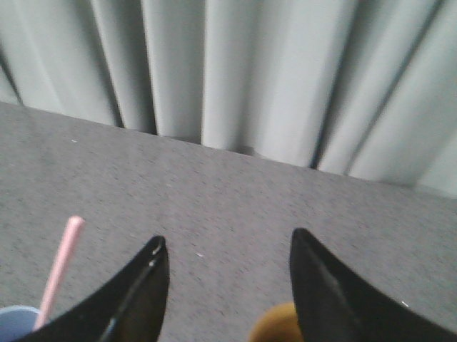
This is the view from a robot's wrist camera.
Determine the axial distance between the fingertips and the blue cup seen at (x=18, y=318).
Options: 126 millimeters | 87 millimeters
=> 126 millimeters
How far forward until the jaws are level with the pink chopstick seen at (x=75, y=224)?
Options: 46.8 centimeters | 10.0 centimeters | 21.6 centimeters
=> 10.0 centimeters
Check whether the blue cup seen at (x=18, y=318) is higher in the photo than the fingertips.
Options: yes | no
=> no
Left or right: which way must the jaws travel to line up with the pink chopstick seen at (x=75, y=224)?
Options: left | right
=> left
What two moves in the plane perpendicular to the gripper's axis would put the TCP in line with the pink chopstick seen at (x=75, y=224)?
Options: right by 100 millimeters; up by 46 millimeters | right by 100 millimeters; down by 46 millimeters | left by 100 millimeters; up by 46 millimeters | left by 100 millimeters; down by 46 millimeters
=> left by 100 millimeters; down by 46 millimeters
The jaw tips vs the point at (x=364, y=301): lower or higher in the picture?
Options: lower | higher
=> higher
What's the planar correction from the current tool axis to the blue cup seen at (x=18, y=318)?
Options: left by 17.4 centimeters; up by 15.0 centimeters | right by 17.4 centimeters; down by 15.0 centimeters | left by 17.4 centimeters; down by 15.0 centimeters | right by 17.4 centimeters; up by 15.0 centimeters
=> left by 17.4 centimeters; down by 15.0 centimeters
